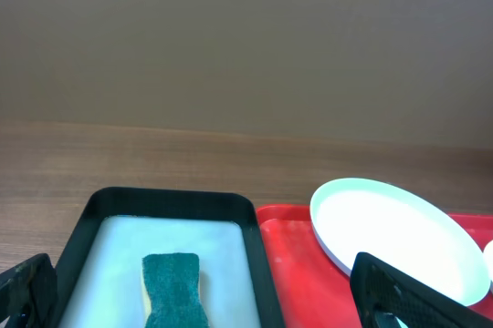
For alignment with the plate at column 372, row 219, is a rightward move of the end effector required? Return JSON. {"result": true}
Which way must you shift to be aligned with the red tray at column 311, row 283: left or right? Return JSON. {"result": "right"}
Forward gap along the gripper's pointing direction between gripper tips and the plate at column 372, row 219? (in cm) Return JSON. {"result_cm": 24.2}
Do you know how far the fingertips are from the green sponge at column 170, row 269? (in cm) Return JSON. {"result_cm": 18.1}
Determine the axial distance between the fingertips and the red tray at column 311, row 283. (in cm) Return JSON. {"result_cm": 14.4}
